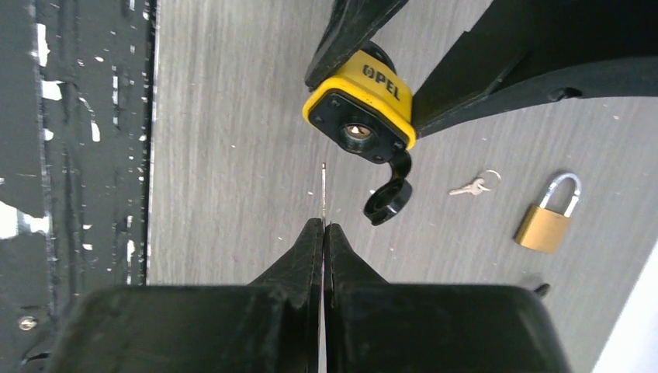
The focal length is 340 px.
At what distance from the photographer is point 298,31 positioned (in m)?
0.254

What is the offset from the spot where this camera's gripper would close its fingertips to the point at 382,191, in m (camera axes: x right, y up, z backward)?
(0.025, 0.015, 0.006)

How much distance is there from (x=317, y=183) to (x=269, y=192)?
0.043 meters

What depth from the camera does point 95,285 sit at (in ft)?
0.867

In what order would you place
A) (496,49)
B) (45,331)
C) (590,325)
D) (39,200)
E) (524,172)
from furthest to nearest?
1. (590,325)
2. (524,172)
3. (45,331)
4. (39,200)
5. (496,49)

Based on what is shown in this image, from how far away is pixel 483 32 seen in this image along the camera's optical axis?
139mm

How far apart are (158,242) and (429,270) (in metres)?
0.278

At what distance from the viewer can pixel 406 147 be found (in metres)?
0.150

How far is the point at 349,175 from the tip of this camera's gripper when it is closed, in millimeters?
161

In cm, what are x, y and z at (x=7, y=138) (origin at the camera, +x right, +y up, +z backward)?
(-20.9, 3.2, -21.4)

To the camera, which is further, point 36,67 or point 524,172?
point 524,172

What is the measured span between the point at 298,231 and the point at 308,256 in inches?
8.41

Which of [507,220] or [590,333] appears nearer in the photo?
[507,220]

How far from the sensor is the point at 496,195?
375mm

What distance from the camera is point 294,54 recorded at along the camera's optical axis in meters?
0.258

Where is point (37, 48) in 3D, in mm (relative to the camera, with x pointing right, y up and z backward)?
(-182, 86, -206)

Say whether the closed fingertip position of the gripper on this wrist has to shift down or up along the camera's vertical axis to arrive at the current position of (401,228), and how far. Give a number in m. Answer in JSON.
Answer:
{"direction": "down", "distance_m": 0.025}

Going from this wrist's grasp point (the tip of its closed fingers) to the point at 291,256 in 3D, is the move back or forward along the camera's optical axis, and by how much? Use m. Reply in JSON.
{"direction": "back", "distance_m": 0.051}

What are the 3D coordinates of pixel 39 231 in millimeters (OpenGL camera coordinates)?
(-209, -31, -238)

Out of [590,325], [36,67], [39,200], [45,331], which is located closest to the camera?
[36,67]

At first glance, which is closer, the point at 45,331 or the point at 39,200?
the point at 39,200

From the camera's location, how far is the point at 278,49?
253mm

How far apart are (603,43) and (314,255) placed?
0.099 m

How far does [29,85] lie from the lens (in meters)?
0.210

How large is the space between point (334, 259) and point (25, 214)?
0.254 m

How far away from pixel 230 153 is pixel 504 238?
1.085ft

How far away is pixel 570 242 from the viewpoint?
17.61 inches
